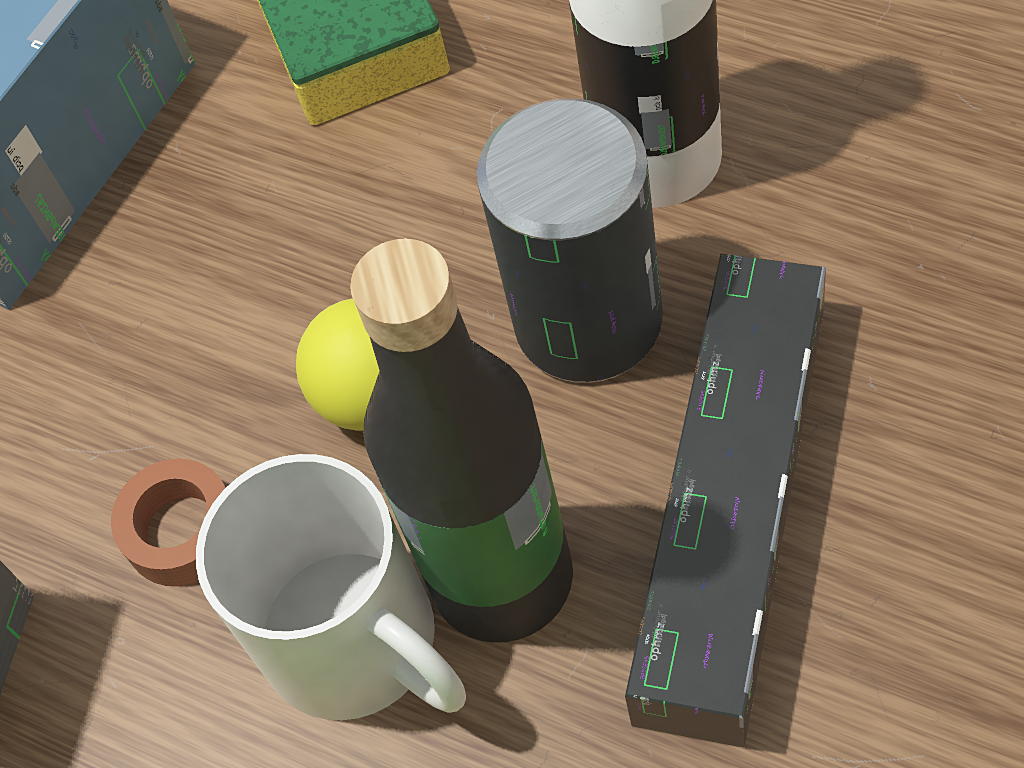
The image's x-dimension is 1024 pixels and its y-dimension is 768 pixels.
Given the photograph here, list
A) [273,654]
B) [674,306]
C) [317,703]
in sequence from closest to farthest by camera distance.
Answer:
[273,654] → [317,703] → [674,306]

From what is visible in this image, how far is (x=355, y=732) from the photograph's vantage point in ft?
2.33

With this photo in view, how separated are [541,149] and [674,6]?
0.08 m

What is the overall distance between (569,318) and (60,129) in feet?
0.86

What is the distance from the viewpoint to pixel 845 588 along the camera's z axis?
711 mm

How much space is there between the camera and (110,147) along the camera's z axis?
2.784 feet

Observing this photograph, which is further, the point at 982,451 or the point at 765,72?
the point at 765,72

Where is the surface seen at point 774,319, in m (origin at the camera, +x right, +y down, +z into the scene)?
(0.108, -0.027, 0.730)

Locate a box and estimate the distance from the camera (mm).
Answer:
(728, 503), 694 mm

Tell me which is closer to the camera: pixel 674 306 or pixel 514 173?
pixel 514 173

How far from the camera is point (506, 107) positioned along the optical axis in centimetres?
84.8

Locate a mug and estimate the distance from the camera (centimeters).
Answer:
[311,571], 74.0 centimeters

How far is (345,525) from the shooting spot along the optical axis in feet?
2.35

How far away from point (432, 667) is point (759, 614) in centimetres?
12.7

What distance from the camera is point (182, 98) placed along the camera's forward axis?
2.875 feet

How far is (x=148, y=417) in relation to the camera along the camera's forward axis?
0.79 metres

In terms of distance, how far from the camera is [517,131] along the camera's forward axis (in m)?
0.69

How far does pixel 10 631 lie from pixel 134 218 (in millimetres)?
213

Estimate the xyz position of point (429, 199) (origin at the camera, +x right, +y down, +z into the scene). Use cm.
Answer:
(-3.9, -8.6, 82.8)
